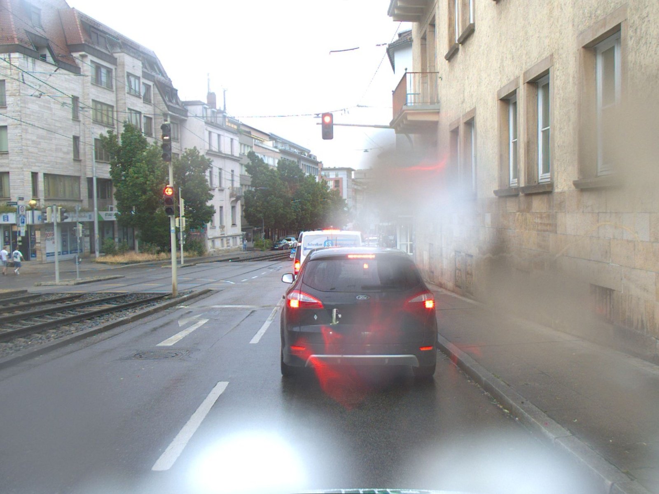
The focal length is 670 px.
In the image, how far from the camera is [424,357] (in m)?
6.98

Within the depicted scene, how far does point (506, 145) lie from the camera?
1341cm

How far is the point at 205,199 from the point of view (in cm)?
6596

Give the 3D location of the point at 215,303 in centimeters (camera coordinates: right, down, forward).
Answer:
(-303, 143, 1776)

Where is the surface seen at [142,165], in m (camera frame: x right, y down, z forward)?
(-14.83, -6.19, 53.04)

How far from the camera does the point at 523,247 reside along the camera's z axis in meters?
12.1

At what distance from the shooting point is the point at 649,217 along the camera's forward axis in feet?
24.4

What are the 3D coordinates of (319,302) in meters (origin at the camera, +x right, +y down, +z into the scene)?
(-0.10, 0.56, 7.02)

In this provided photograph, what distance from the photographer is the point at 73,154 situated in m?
54.7

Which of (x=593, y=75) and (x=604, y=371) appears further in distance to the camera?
(x=593, y=75)

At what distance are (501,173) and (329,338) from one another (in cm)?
795

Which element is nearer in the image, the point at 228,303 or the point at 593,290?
the point at 593,290

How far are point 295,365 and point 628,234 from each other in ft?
14.0

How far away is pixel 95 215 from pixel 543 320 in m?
50.8

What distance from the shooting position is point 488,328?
10.7 m

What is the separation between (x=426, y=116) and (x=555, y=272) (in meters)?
10.7

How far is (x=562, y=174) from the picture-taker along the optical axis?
10.1 meters

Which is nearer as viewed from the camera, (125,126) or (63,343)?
(63,343)

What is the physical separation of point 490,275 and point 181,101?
64.2 meters

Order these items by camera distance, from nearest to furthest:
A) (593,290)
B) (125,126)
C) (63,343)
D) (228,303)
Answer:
1. (593,290)
2. (63,343)
3. (228,303)
4. (125,126)

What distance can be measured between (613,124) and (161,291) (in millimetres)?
18390

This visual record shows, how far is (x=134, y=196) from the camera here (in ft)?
177

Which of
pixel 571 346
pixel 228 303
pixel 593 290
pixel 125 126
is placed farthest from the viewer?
pixel 125 126
